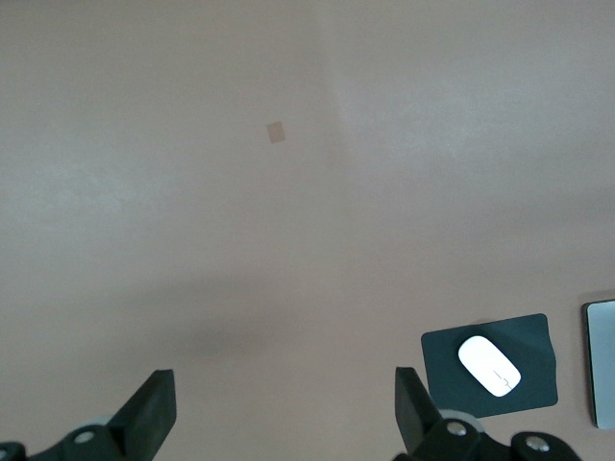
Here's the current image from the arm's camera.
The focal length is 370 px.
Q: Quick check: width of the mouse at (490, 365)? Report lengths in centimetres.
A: ~5.8 centimeters.
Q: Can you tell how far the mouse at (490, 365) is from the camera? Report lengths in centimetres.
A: ~58.9 centimeters.
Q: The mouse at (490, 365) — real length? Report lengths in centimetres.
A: ~10.8 centimeters.
